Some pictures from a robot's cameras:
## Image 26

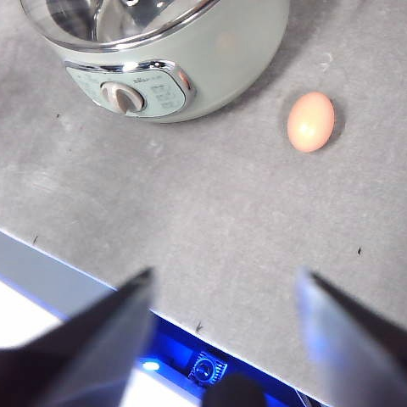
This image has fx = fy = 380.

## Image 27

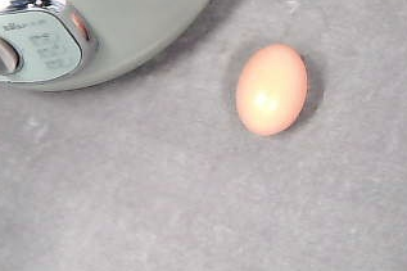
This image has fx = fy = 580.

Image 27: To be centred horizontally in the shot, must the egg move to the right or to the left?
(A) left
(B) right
(A)
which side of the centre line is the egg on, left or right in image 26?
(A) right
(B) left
(A)
